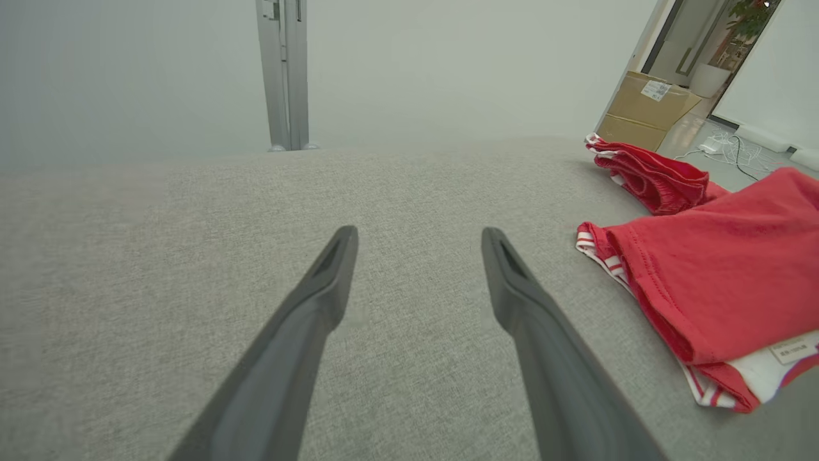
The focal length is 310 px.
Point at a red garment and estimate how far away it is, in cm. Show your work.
Location: (672, 187)
Opposite edges: (644, 205), (660, 156)
Span in the image = √((660 − 644)² + (205 − 156)²) = 52 px
Physical span ≈ 6.1 cm
Distance = focal length × physical span ÷ span in the image = 310 × 6.1 ÷ 52 = 36.4 cm
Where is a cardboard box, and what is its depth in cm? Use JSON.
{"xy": [652, 103], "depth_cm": 111.9}
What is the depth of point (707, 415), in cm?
18.3
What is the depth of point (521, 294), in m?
0.08
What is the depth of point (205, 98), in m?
0.53
